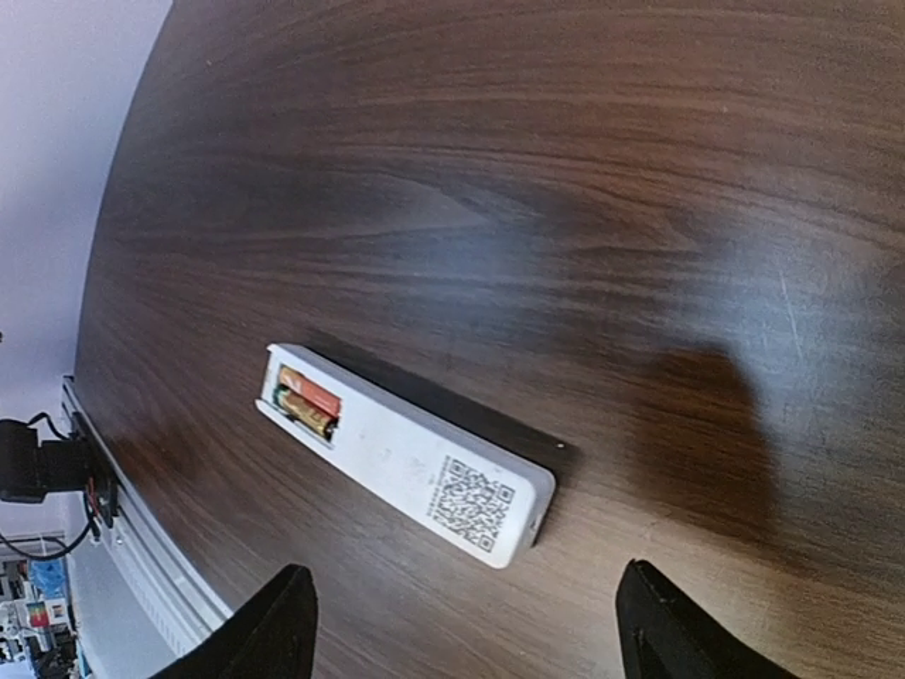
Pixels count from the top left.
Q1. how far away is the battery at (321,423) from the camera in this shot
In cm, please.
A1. 19.8 cm or so.

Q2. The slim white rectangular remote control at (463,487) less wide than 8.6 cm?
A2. yes

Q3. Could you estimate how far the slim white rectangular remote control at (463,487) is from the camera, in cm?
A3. Roughly 15.7 cm.

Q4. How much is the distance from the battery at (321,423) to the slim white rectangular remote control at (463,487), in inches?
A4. The distance is about 2.9 in.

